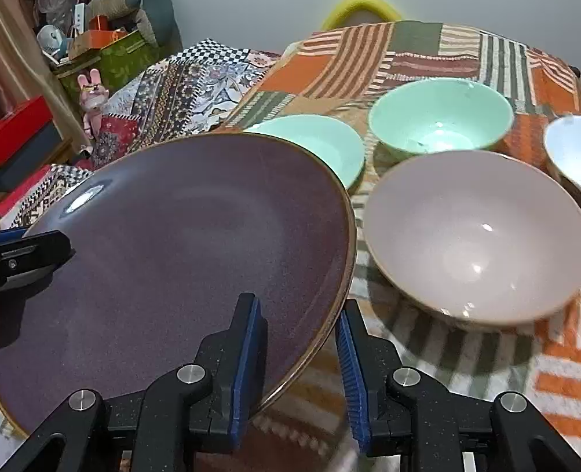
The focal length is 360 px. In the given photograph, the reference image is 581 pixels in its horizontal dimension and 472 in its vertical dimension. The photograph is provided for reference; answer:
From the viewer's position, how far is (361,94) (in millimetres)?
595

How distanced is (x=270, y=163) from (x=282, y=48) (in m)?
1.578

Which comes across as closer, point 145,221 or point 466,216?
point 145,221

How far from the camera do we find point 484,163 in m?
0.247

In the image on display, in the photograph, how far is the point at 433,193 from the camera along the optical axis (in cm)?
25.9

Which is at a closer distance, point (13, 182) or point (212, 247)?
point (212, 247)

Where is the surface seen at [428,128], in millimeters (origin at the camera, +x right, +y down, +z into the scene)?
(152, -117, 362)

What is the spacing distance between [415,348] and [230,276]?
133mm

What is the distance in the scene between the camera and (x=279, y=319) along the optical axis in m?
0.129

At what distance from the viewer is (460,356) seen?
0.200 meters

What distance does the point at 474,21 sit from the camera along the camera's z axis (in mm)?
1147

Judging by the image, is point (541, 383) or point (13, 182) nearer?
point (541, 383)

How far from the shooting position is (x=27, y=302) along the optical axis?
0.151m

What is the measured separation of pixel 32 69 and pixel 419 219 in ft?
5.977

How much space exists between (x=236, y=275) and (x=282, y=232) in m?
0.027

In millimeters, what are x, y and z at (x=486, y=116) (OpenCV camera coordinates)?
(200, -121, 312)

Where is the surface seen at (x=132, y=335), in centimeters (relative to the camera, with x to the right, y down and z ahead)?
(-6.9, 4.4, 14.3)

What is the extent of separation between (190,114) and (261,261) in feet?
2.750

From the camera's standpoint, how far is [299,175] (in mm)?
163

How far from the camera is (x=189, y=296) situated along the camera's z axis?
0.496 feet

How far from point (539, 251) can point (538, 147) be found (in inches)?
6.43

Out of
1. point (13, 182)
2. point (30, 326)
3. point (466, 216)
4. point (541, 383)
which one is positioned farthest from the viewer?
point (13, 182)

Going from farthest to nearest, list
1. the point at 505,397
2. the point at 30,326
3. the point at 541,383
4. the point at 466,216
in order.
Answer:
the point at 466,216 → the point at 541,383 → the point at 30,326 → the point at 505,397
